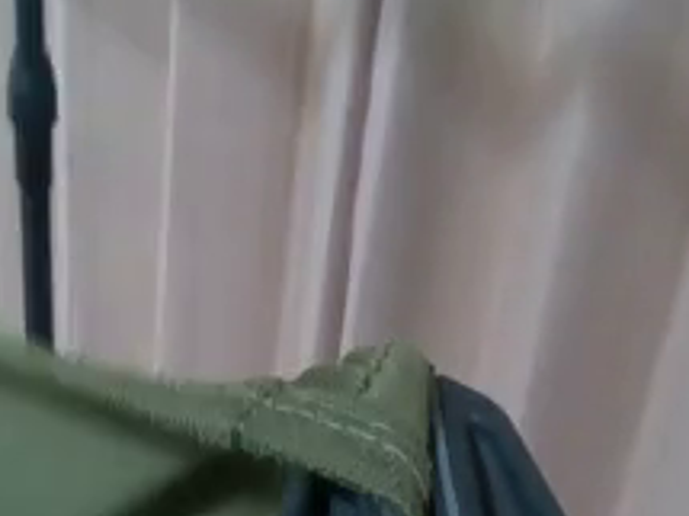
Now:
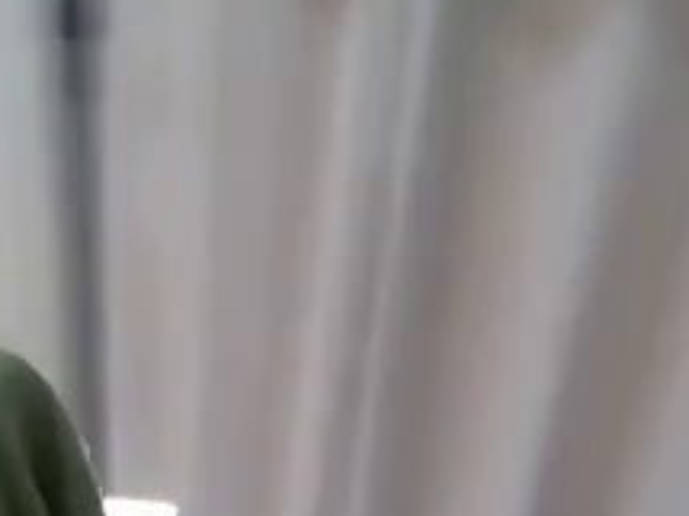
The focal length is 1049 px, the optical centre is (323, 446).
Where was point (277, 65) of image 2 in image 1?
[233, 156]
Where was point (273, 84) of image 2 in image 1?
[230, 175]
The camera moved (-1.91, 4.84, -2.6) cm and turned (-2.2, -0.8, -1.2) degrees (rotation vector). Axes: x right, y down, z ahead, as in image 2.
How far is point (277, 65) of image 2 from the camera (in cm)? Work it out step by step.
Match in image 1: (233, 156)
Lens distortion: small
Corrected for the turn = (233, 156) rotated by (2.2, 0.8, 1.2) degrees = (253, 111)
Parallax in y = 111 − 65 = 46 px
Pixels from centre = 111 − 446 = -335 px
Depth = (focal length × move down − pixels from centre × move ahead) / parallax = (1049 × 4.84 − (-335) × (-2.6)) / 46 = (5077.16 − 871) / 46 = 4206.16 / 46 = 91.4 cm
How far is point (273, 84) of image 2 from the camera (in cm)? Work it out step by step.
Match in image 1: (230, 175)
Lens distortion: small
Corrected for the turn = (230, 175) rotated by (2.2, 0.8, 1.2) degrees = (250, 130)
Parallax in y = 130 − 84 = 46 px
Pixels from centre = 130 − 446 = -316 px
Depth = (focal length × move down − pixels from centre × move ahead) / parallax = (1049 × 4.84 − (-316) × (-2.6)) / 46 = (5077.16 − 821.6) / 46 = 4255.56 / 46 = 92.5 cm
